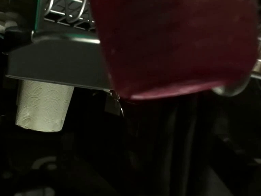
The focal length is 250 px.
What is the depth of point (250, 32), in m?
0.09
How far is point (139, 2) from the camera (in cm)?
8.6
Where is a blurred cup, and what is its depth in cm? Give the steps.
Pixel: (178, 43)
Endpoints: (101, 45), (257, 45)
Size in pixels = 257 - 101 = 156 px
Real size ≈ 5.7 cm
Depth = focal length * real size / size in pixels = 250 * 5.7 / 156 = 9.1 cm
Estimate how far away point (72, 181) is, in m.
0.10
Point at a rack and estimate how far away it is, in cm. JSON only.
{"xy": [68, 36], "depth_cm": 15.8}
